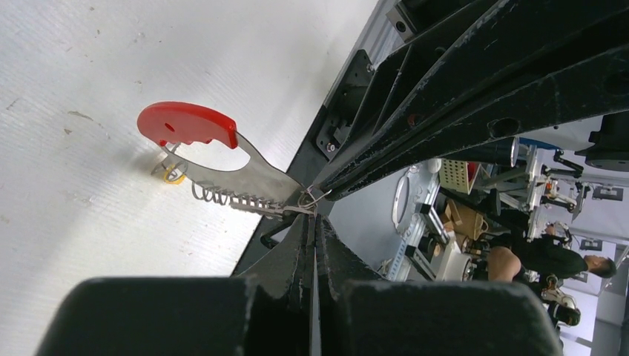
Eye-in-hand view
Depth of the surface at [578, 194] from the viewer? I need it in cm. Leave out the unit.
328.1

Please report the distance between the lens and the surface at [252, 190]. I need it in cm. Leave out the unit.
17.8

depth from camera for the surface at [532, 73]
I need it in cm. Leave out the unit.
10.7

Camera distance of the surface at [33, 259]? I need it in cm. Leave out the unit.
25.3

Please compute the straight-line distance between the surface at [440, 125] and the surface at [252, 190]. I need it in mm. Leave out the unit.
102

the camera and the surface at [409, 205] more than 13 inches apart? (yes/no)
yes

